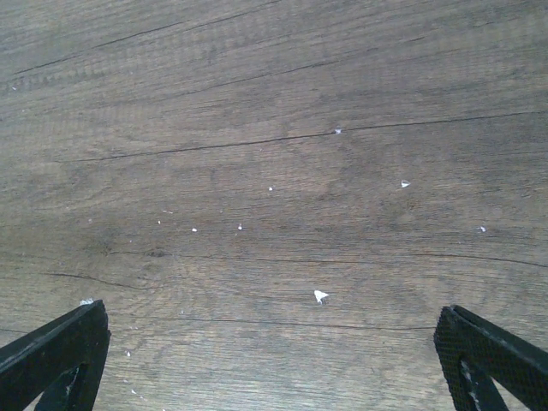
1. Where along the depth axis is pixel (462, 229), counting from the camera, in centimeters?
About 19.5cm.
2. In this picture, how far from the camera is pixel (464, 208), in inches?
About 7.7in.
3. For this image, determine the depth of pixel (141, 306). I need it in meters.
About 0.234m.
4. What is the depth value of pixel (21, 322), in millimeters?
About 253mm.
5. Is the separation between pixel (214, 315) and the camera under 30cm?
Yes.
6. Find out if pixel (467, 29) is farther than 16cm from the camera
Yes.
